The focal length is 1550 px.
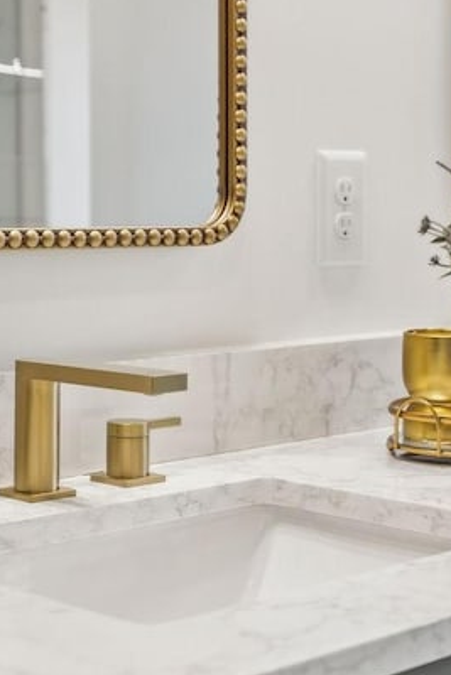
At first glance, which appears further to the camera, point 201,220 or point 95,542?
point 201,220

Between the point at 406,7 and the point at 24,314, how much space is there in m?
0.64

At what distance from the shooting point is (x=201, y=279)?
1.53 metres

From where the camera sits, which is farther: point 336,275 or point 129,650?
point 336,275

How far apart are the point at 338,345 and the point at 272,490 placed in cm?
31

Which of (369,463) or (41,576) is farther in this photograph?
(369,463)

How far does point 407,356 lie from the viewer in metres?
1.56

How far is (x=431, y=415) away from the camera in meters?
1.49

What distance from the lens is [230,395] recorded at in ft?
5.03

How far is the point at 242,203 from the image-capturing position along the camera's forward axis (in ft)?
5.05

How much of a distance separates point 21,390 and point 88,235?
0.18 metres

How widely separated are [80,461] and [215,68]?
413 millimetres

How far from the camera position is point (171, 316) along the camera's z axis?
4.96 ft

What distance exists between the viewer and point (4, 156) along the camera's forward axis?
136 cm

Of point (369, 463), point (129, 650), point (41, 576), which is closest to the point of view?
point (129, 650)

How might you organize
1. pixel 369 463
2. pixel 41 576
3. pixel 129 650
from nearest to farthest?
pixel 129 650 → pixel 41 576 → pixel 369 463

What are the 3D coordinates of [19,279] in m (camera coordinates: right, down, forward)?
(-0.18, -0.05, 1.37)

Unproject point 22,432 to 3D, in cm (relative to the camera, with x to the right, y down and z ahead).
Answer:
(-17, 8, 129)

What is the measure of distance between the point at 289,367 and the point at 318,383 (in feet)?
0.17

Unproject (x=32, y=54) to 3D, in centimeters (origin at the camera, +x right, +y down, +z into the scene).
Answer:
(-18, -26, 139)

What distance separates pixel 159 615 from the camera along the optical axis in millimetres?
1271

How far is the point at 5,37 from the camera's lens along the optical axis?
137 centimetres

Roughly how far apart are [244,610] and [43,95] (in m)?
0.62
